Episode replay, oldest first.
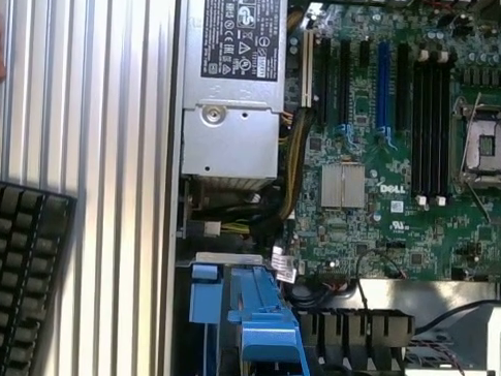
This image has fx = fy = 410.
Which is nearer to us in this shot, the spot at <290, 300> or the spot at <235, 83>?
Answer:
The spot at <235, 83>
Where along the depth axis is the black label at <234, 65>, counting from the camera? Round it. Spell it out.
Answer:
Twenty-seven centimetres
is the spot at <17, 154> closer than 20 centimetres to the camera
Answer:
No
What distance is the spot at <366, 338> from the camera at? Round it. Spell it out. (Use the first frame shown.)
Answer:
Thirty-four centimetres
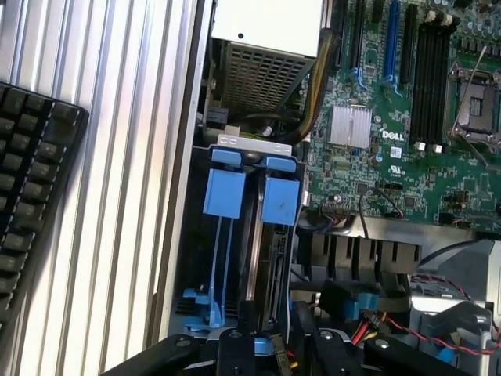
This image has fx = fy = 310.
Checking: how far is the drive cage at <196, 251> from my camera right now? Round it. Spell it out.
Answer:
Twenty centimetres
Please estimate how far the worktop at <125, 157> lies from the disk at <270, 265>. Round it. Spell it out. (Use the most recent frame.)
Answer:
Twenty-one centimetres
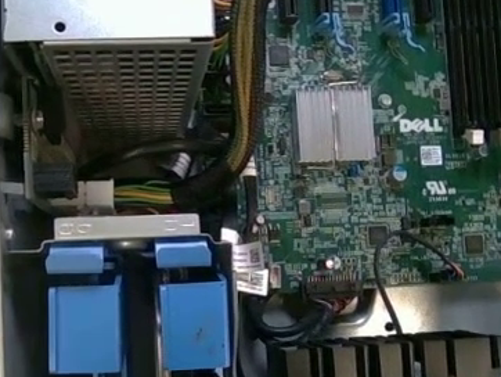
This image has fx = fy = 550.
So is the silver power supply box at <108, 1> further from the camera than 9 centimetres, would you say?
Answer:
Yes
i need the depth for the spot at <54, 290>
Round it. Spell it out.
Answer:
Fifteen centimetres
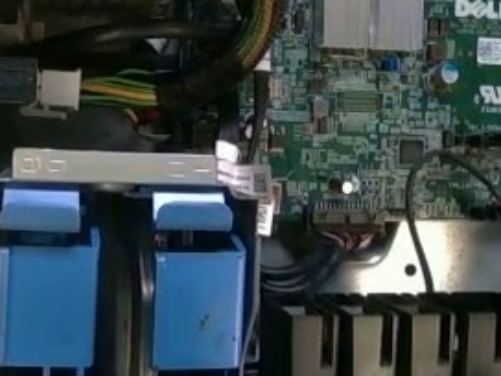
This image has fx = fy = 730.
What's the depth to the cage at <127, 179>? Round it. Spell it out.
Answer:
Fifteen centimetres
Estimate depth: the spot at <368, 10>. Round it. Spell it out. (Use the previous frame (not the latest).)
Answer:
Thirty-four centimetres
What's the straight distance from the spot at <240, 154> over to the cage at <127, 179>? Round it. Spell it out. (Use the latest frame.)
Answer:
Ten centimetres
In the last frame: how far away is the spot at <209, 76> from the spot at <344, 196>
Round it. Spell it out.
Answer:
Eleven centimetres
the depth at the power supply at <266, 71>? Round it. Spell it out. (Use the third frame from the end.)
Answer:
Twenty centimetres
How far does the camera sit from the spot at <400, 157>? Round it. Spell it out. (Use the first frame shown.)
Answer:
Forty-two centimetres
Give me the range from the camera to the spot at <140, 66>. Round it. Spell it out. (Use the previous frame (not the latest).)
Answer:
Eighteen centimetres
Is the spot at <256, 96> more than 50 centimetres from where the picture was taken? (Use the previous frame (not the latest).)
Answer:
No
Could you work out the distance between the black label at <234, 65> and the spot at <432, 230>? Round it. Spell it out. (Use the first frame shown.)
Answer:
Twenty-eight centimetres
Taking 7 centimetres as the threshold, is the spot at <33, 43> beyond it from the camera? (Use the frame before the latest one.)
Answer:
Yes
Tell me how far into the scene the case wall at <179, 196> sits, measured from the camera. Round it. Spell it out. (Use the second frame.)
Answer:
Sixteen centimetres
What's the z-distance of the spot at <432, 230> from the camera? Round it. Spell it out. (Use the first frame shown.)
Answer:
Forty-two centimetres
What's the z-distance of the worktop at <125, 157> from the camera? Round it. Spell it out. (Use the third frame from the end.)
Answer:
Thirty-two centimetres
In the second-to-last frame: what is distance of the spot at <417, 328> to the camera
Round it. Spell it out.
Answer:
Thirty-three centimetres
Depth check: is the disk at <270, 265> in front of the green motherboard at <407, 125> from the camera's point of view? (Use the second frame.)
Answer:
Yes
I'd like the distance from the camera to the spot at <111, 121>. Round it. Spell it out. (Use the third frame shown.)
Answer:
Twenty-four centimetres
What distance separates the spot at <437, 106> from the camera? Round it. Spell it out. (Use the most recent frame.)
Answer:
Thirty-two centimetres
